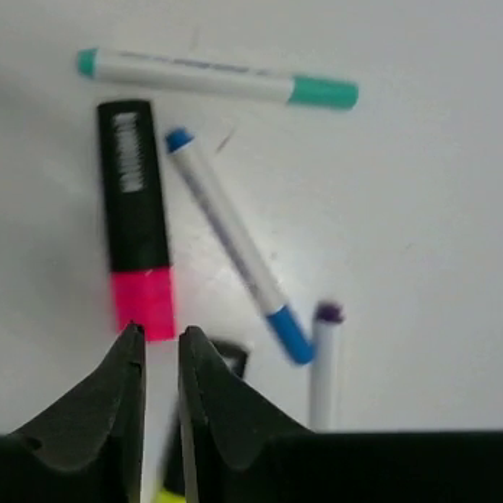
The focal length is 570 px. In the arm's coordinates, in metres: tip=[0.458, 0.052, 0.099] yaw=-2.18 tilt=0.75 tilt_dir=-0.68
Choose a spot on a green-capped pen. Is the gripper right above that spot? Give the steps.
Green-capped pen: pixel (213, 75)
Going straight down, the gripper lands at: (147, 282)
Offset right in the image ≈ 0.029 m
Offset up in the image ≈ 0.088 m
Image right, in the arm's axes = (cos(yaw), sin(yaw)) = (cos(-2.18), sin(-2.18)) = (-0.572, -0.820)
Image up, in the arm's axes = (-sin(yaw), cos(yaw)) = (0.820, -0.572)
Move = offset right × image right + offset up × image up = 0.029 × (-0.572, -0.820) + 0.088 × (0.820, -0.572) = (0.056, -0.074) m
Goal = tip + move = (0.458, 0.052) + (0.056, -0.074) = (0.514, -0.022) m
Length of the move = √(0.056² + (-0.074)²) = 0.093 m
Lined up (within 0.02 m)? 0.093 ≥ 0.02, so no
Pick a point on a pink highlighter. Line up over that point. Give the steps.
Pink highlighter: pixel (136, 224)
Going straight down, the gripper lands at: (147, 282)
Offset right in the image ≈ -0.005 m
Offset up in the image ≈ 0.025 m
Image right, in the arm's axes = (cos(yaw), sin(yaw)) = (cos(-2.18), sin(-2.18)) = (-0.572, -0.820)
Image up, in the arm's axes = (-sin(yaw), cos(yaw)) = (0.820, -0.572)
Move = offset right × image right + offset up × image up = -0.005 × (-0.572, -0.820) + 0.025 × (0.820, -0.572) = (0.023, -0.010) m
Goal = tip + move = (0.458, 0.052) + (0.023, -0.010) = (0.481, 0.042) m
Length of the move = √(0.023² + (-0.010)²) = 0.025 m
Already lined up (within 0.02 m)? 0.025 ≥ 0.02, so no
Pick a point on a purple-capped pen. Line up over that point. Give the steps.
Purple-capped pen: pixel (321, 370)
Going straight down, the gripper lands at: (147, 282)
Offset right in the image ≈ 0.082 m
Offset up in the image ≈ -0.046 m
Image right, in the arm's axes = (cos(yaw), sin(yaw)) = (cos(-2.18), sin(-2.18)) = (-0.572, -0.820)
Image up, in the arm's axes = (-sin(yaw), cos(yaw)) = (0.820, -0.572)
Move = offset right × image right + offset up × image up = 0.082 × (-0.572, -0.820) + (-0.046) × (0.820, -0.572) = (-0.085, -0.041) m
Goal = tip + move = (0.458, 0.052) + (-0.085, -0.041) = (0.373, 0.011) m
Length of the move = √((-0.085)² + (-0.041)²) = 0.094 m
Already lined up (within 0.02 m)? 0.094 ≥ 0.02, so no
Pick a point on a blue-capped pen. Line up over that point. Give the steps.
Blue-capped pen: pixel (234, 242)
Going straight down, the gripper lands at: (147, 282)
Offset right in the image ≈ 0.039 m
Offset up in the image ≈ 0.016 m
Image right, in the arm's axes = (cos(yaw), sin(yaw)) = (cos(-2.18), sin(-2.18)) = (-0.572, -0.820)
Image up, in the arm's axes = (-sin(yaw), cos(yaw)) = (0.820, -0.572)
Move = offset right × image right + offset up × image up = 0.039 × (-0.572, -0.820) + 0.016 × (0.820, -0.572) = (-0.009, -0.041) m
Goal = tip + move = (0.458, 0.052) + (-0.009, -0.041) = (0.449, 0.011) m
Length of the move = √((-0.009)² + (-0.041)²) = 0.042 m
Already lined up (within 0.02 m)? 0.042 ≥ 0.02, so no
